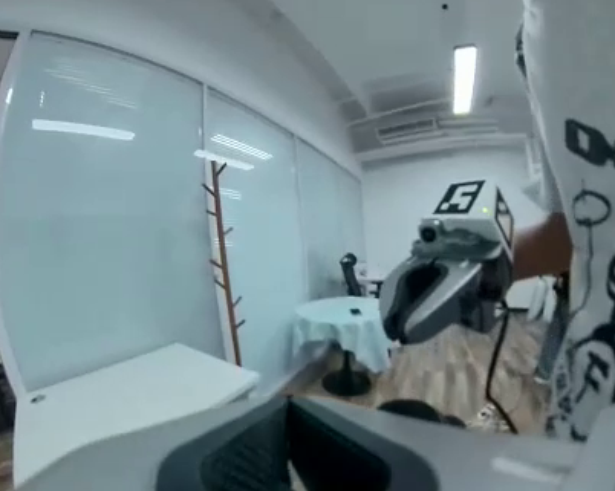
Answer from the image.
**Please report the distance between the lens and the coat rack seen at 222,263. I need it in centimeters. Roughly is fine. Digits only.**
112

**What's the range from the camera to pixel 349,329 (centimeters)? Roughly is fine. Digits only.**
142

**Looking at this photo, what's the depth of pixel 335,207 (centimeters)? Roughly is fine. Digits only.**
308

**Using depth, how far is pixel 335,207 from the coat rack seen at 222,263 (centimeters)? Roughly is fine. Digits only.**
220

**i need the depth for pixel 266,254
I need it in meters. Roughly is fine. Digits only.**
1.80

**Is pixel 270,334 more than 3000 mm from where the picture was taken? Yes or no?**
No

